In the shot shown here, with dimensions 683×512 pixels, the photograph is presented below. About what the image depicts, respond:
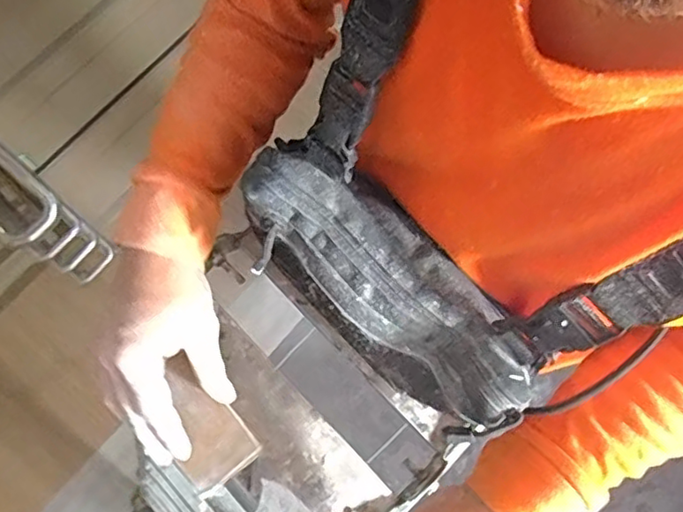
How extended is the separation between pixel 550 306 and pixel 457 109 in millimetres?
117

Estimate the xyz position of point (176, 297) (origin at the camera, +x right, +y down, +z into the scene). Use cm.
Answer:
(-11.9, 3.0, 44.5)

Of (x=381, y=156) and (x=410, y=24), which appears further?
(x=381, y=156)

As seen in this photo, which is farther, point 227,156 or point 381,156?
point 227,156

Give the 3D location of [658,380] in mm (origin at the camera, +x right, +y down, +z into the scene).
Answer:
(213, 84, 414)

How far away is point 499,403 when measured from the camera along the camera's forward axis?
0.38 metres

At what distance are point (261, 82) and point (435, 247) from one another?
194 mm

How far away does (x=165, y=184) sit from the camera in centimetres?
44.9

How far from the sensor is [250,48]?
461mm

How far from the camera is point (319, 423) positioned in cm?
55.1

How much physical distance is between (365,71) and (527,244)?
0.414ft

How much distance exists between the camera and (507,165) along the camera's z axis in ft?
1.00

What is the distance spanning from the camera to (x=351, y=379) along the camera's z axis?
2.68 m

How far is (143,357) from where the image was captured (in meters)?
0.43

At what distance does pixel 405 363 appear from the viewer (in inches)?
16.60

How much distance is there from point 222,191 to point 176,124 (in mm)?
61

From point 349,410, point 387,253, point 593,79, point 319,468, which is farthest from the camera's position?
point 349,410

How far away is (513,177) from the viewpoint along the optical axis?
1.014 ft

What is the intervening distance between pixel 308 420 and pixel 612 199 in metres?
0.36

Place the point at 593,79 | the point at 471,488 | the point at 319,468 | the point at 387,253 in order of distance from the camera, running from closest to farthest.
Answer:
the point at 593,79 < the point at 387,253 < the point at 471,488 < the point at 319,468

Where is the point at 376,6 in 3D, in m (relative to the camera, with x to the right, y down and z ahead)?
(0.017, -0.124, 0.306)

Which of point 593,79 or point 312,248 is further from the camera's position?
point 312,248

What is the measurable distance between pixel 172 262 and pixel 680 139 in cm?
33.1
